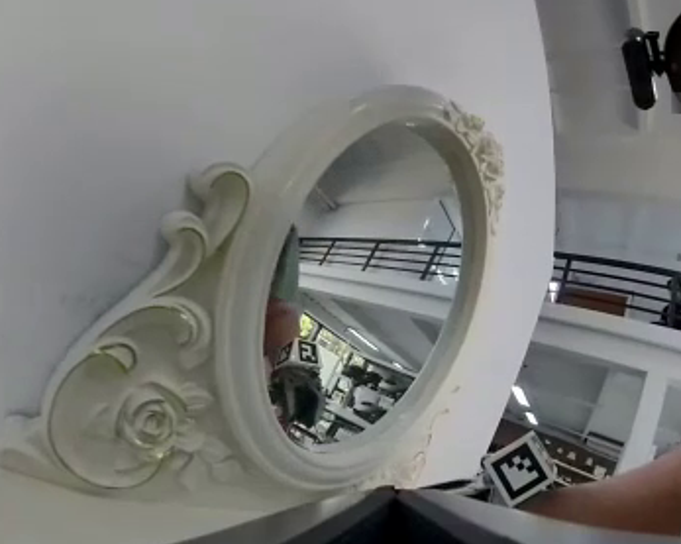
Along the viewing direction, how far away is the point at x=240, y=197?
~274 mm
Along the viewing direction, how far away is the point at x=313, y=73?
~329 mm
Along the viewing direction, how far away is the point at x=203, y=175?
~265 mm
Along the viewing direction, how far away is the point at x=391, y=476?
~485 mm
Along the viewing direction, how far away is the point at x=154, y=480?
~225 mm
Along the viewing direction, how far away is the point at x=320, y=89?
~333 mm
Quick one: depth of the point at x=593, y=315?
~2466 mm
